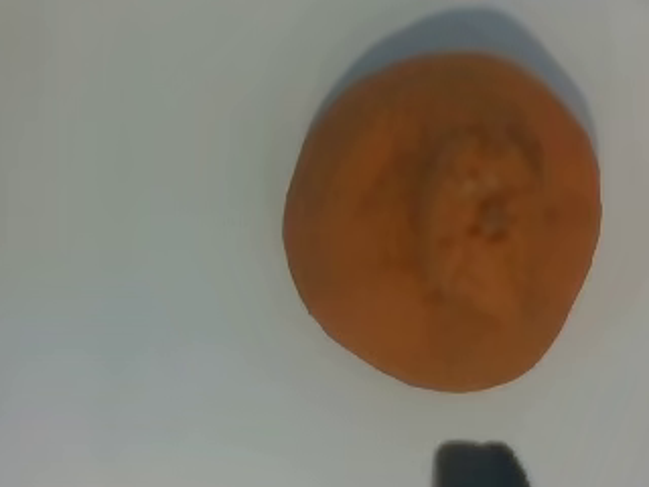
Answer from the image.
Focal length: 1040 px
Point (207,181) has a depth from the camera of 33.2 cm.
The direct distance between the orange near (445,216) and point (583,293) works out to 9.9 cm.
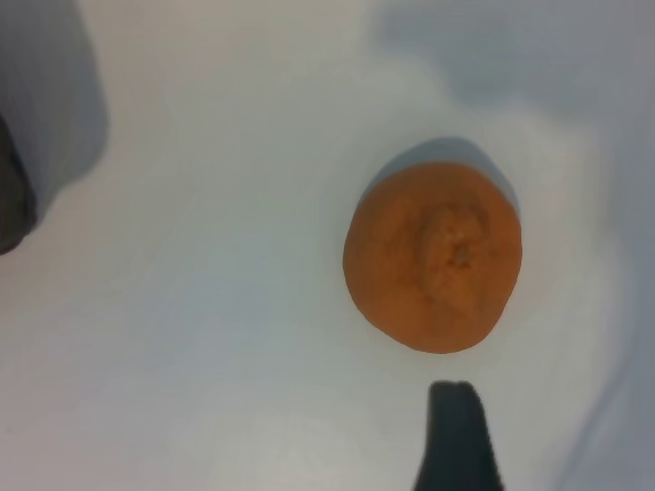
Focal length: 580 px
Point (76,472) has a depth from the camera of 34.3 cm.
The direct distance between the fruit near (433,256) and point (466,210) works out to 3.0 cm.
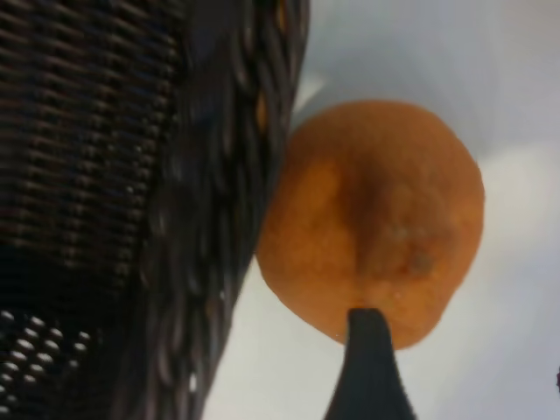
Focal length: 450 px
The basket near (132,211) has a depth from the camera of 19.8 cm.
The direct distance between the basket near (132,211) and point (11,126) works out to 5.9 cm.
